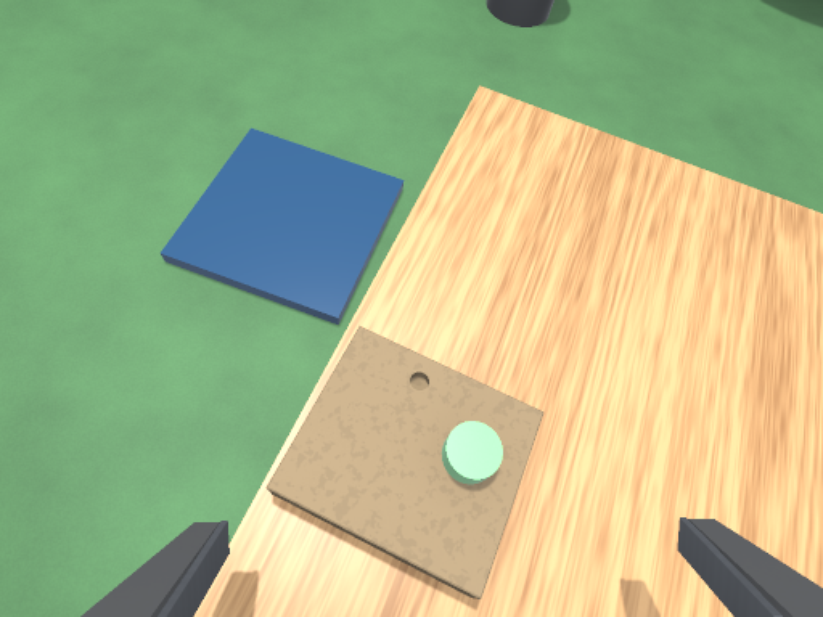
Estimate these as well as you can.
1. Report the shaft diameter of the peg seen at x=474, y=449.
Roughly 1.8 centimeters.
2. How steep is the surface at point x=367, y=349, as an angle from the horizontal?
Roughly 0°.
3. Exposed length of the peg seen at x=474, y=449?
Roughly 0.9 centimeters.
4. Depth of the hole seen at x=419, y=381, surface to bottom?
Roughly 0.4 centimeters.
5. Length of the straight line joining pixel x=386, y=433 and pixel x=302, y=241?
Roughly 8.8 centimeters.
